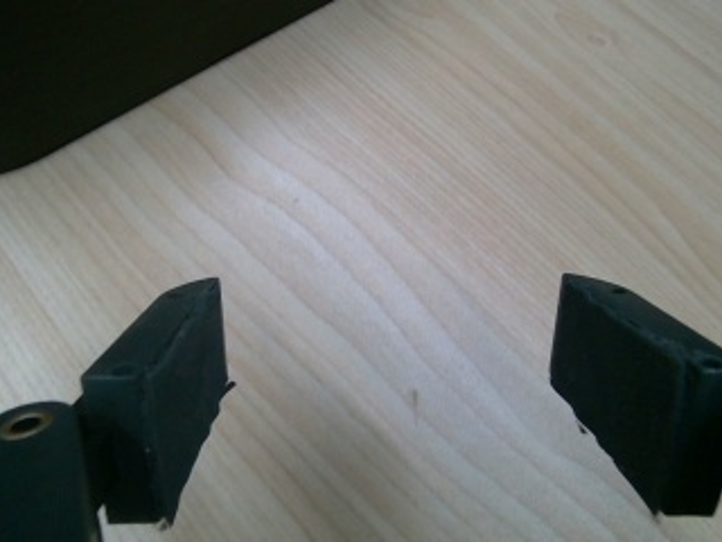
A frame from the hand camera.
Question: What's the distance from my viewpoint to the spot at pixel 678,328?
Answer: Around 0.076 metres

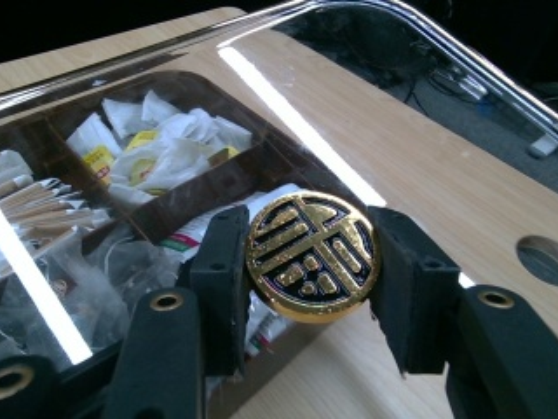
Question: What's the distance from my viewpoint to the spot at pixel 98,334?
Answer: Around 0.185 metres

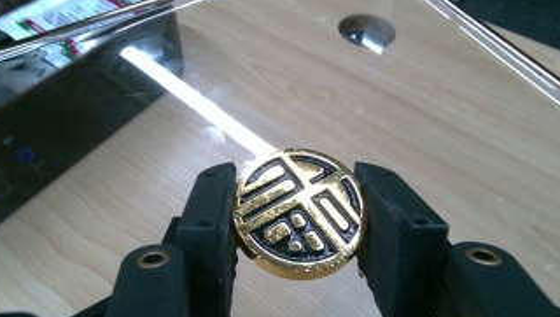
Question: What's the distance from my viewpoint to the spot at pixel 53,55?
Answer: Around 0.216 metres

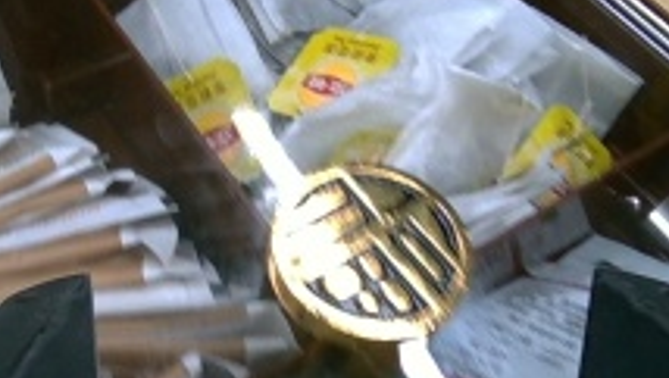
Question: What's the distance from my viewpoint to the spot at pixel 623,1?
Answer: Around 0.201 metres

